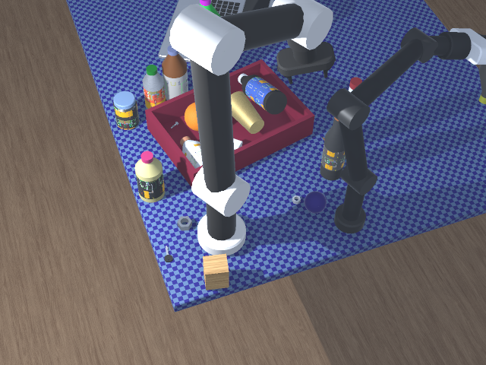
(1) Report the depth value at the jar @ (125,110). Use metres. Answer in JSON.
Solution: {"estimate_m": 2.02}
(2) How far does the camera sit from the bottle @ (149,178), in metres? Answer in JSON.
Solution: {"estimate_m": 1.85}
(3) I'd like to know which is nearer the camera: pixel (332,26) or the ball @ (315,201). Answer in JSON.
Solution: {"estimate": "ball @ (315,201)"}
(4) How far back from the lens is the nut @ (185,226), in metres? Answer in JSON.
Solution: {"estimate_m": 1.86}
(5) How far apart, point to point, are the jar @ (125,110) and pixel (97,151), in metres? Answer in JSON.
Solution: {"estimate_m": 0.97}
